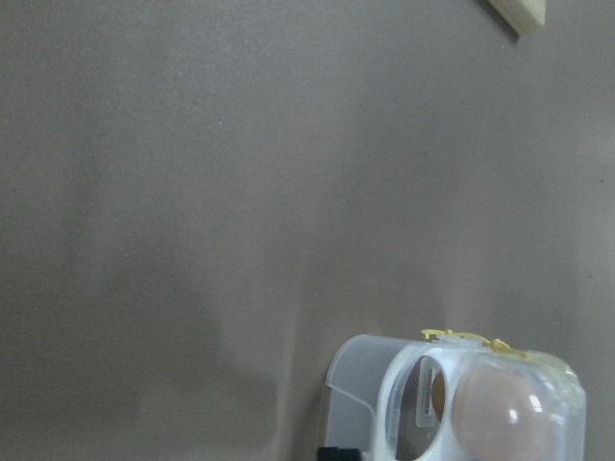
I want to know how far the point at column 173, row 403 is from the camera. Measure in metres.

0.144 m

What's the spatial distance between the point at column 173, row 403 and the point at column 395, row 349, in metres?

0.084 m

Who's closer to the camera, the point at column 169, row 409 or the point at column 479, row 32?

The point at column 169, row 409

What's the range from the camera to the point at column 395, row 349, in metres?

0.175 m

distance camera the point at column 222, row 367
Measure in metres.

0.156 m

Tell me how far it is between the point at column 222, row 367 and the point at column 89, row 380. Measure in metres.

0.043 m

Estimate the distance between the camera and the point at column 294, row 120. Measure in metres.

0.179 m

